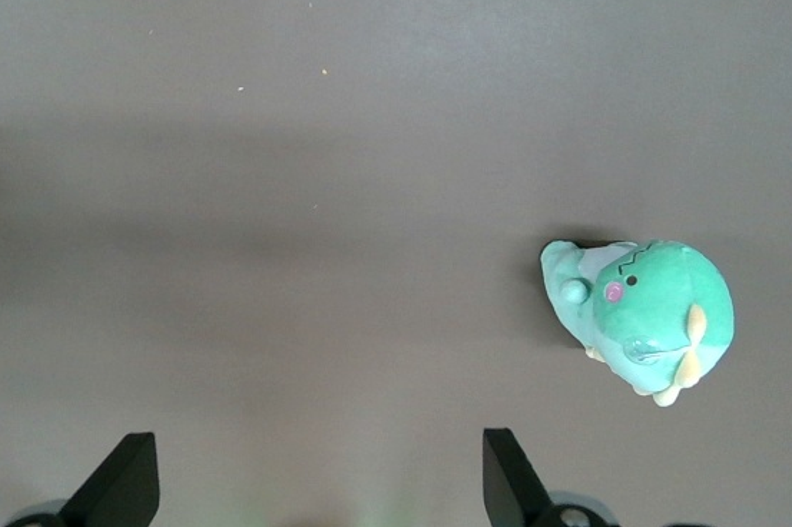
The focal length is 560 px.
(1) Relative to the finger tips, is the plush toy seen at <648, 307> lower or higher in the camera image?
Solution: higher
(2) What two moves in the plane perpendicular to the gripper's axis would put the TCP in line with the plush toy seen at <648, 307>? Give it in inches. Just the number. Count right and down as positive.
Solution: +9.3, +0.9
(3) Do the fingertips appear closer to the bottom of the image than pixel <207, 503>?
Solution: no
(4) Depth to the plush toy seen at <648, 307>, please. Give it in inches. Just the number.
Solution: 16.7
